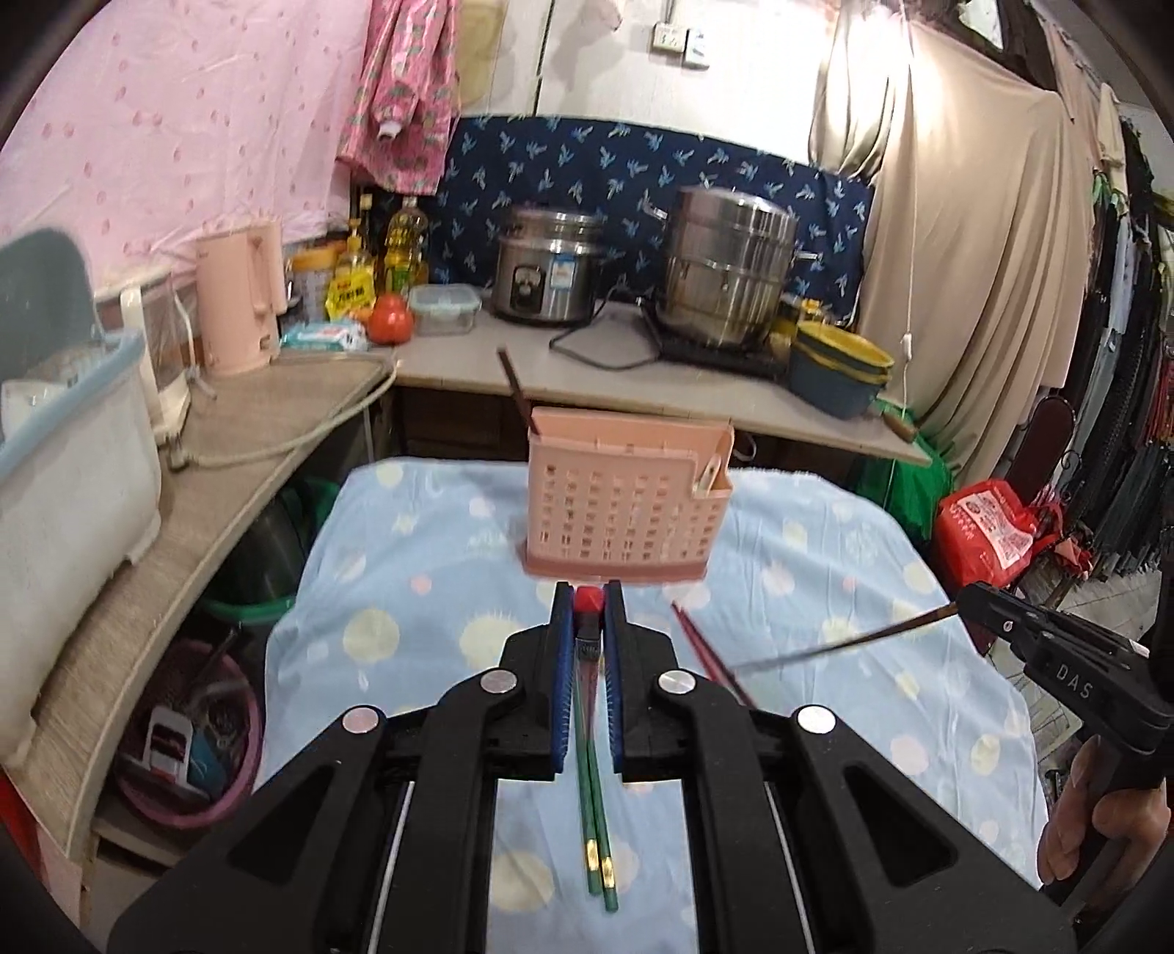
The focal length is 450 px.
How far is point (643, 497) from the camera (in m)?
0.377
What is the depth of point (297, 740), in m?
0.237
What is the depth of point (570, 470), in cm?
36.5
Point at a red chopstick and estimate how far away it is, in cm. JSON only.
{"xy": [706, 654], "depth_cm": 36.5}
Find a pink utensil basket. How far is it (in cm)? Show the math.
Location: (617, 501)
Endpoints: (528, 491), (727, 505)
Size in the image = sqrt((727 - 528)**2 + (505 - 491)**2) = 199 px
Actual size ~ 17.8 cm
Depth = focal length * actual size / size in the image = 450 * 17.8 / 199 = 40.3 cm
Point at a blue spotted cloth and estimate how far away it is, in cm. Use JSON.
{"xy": [596, 166], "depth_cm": 95.8}
